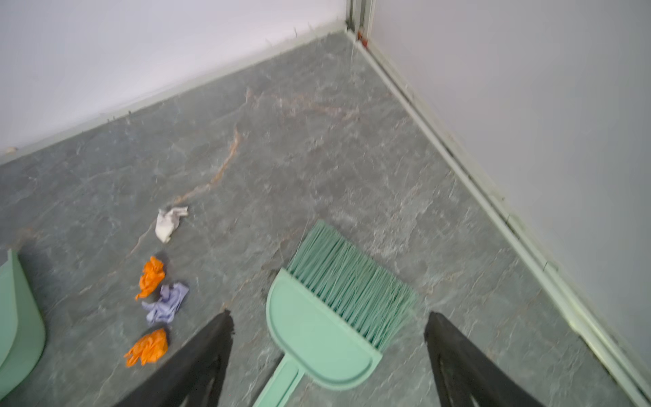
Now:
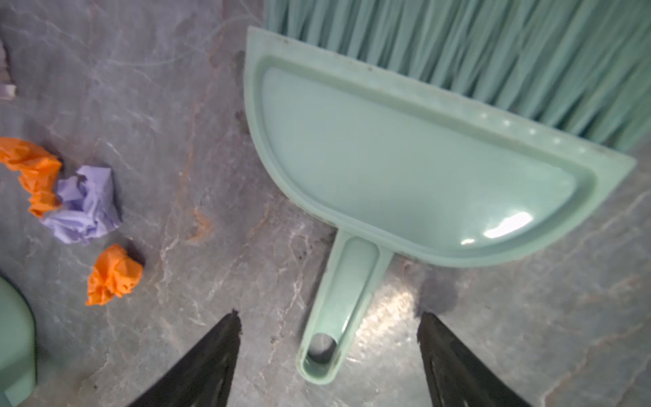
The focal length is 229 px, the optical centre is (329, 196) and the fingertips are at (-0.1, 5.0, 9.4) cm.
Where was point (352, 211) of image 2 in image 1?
[293, 347]
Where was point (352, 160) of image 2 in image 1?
[299, 324]
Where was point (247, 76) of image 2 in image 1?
[273, 283]
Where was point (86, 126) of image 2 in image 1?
[191, 266]
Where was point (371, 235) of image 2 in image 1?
[296, 361]
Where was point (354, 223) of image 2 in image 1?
[291, 353]
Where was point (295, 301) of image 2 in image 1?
[246, 396]
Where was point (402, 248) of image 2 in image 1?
[307, 372]
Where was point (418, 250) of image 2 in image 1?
[313, 375]
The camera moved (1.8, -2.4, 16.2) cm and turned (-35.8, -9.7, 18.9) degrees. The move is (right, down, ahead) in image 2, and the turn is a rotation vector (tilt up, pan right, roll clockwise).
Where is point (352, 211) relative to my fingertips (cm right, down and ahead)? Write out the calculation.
Same point in image 1: (293, 347)
Lens distortion: small, but non-square pixels can throw off triangulation
Depth ≈ 9.1 cm
Right of the camera = (x - centre x) · depth / focal length = (352 - 329) · 9.1 / 229 = 0.9 cm
Down from the camera = (y - centre y) · depth / focal length = (211 - 196) · 9.1 / 229 = 0.6 cm
Offset = (right, down, depth) - fingertips = (0.9, 0.6, 9.1) - (-0.1, 5.0, 9.4) = (1.0, -4.4, -0.3) cm
Between the fingers? no
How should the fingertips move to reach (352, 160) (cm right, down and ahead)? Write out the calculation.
Same point in image 1: (299, 324)
Lens distortion: small
With the camera's turn undone = (299, 324) rotated by (35.8, 9.7, -18.9) degrees = (355, 168)
Shift in y = 168 - 160 = 8 px, too small to triangulate
Depth ≈ 8.6 cm
Right of the camera = (x - centre x) · depth / focal length = (352 - 329) · 8.6 / 229 = 0.9 cm
Down from the camera = (y - centre y) · depth / focal length = (160 - 196) · 8.6 / 229 = -1.4 cm
Offset = (right, down, depth) - fingertips = (0.9, -1.4, 8.6) - (-0.1, 5.0, 9.4) = (1.0, -6.4, -0.8) cm
Between the fingers? no
